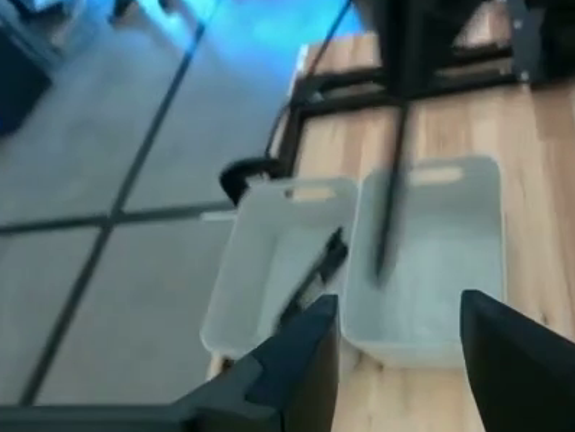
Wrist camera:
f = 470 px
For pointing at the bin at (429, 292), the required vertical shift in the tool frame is down.
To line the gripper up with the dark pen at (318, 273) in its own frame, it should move 52 mm to the left and 167 mm down.
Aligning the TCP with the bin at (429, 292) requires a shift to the right.
